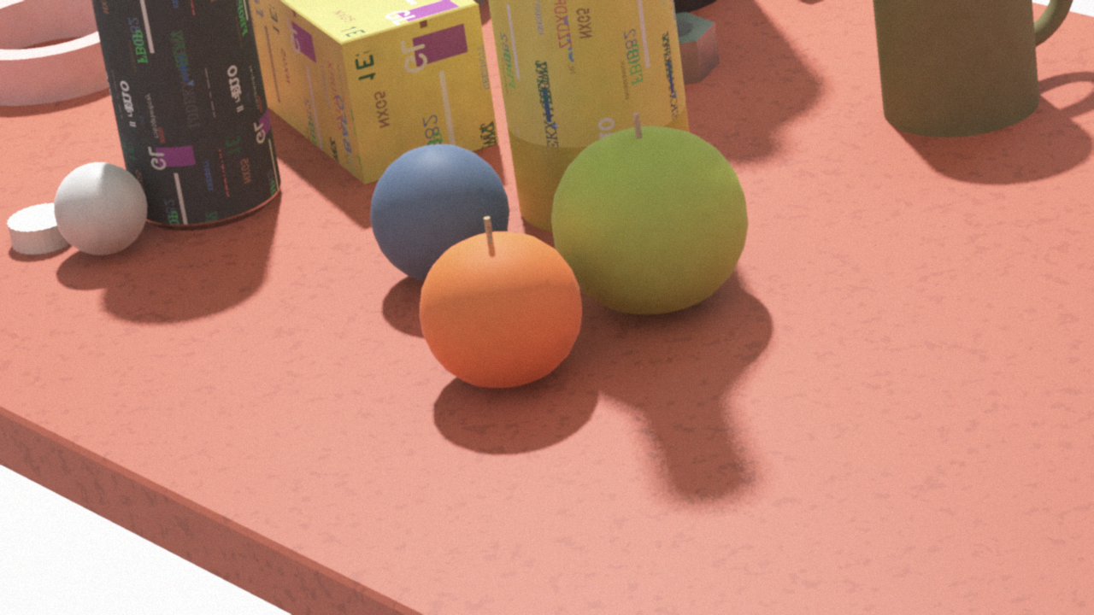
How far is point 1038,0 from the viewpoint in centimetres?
330.9

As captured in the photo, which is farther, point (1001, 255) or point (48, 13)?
point (48, 13)

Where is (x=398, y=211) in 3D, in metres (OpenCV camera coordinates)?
(-0.059, -0.039, 1.348)

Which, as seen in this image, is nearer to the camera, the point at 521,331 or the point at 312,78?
the point at 521,331

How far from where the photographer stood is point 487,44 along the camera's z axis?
1617 millimetres

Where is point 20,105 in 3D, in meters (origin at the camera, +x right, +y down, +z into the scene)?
(-0.254, -0.098, 1.626)

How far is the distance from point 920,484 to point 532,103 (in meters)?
0.290

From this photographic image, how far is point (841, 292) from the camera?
132.2 cm

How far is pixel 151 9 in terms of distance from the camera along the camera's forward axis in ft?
4.635

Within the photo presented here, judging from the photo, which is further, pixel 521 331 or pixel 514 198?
pixel 514 198

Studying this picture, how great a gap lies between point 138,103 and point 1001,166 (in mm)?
367

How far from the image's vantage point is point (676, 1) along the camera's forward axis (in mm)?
1616

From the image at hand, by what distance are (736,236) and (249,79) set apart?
25.7 centimetres

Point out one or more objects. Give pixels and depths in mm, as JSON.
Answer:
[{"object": "ball", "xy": [100, 208], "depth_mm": 1425}]

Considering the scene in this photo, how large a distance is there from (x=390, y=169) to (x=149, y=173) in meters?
0.140

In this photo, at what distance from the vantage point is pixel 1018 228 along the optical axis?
1.354 metres

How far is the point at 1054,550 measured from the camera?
1.124m

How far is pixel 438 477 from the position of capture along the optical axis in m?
1.228
